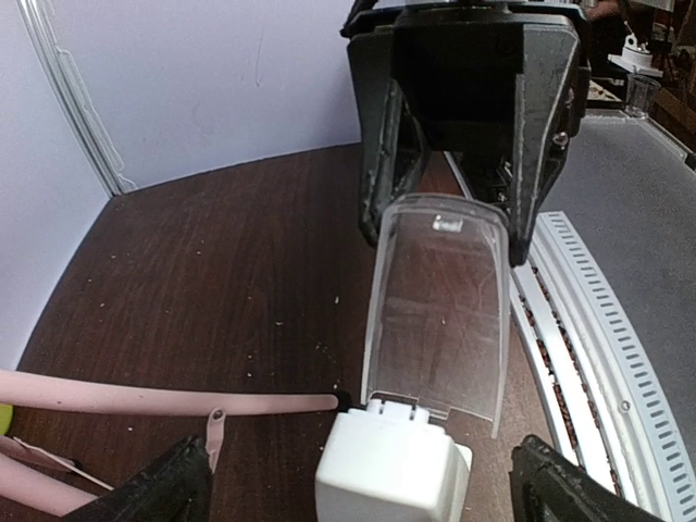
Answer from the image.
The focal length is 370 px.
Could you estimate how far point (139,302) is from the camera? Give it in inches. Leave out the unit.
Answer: 17.5
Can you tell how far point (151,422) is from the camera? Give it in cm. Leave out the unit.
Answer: 32.0
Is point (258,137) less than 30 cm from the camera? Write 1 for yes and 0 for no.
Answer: 0
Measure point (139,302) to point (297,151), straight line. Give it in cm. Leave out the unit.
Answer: 43.7
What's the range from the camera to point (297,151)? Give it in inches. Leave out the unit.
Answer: 28.3
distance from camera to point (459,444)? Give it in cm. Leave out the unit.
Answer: 27.7
